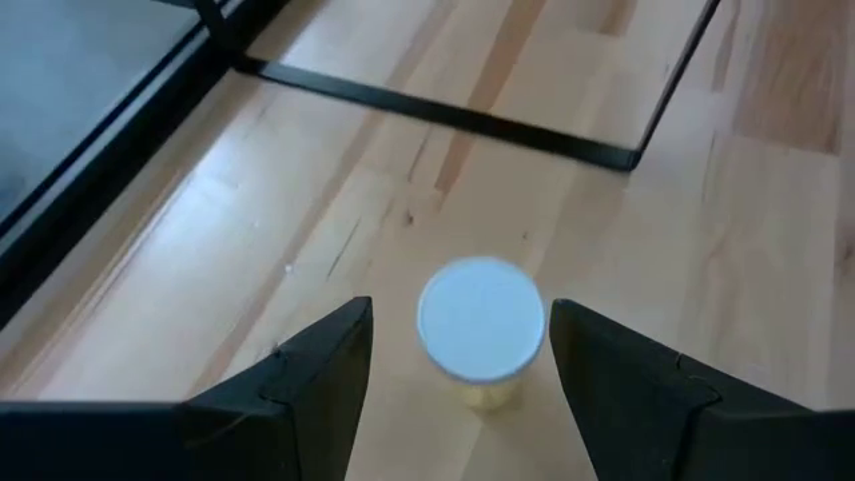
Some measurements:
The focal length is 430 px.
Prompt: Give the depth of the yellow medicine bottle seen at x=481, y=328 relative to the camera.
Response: The camera is 8.7 cm from the yellow medicine bottle seen at x=481, y=328.

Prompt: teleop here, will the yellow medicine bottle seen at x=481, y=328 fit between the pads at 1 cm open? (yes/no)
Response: no

